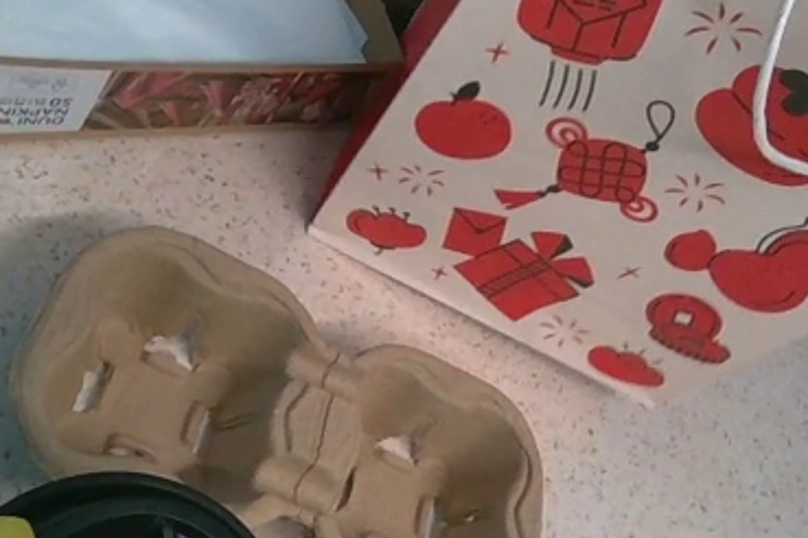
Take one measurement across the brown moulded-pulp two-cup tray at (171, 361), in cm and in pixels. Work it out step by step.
Actual size ~ 21.0 cm
Opposite edges: (36, 322), (538, 517)
Size in the image = sqrt((538 - 36)**2 + (517 - 322)**2) = 539 px
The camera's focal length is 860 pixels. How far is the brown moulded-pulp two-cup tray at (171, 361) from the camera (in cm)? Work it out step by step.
Depth = focal length * actual size / size in the image = 860 * 21.0 / 539 = 33.5 cm
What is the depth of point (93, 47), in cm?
36.5
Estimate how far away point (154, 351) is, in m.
0.342
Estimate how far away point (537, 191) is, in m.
0.355
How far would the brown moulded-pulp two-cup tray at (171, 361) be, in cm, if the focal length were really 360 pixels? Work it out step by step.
Depth = focal length * actual size / size in the image = 360 * 21.0 / 539 = 14.0 cm
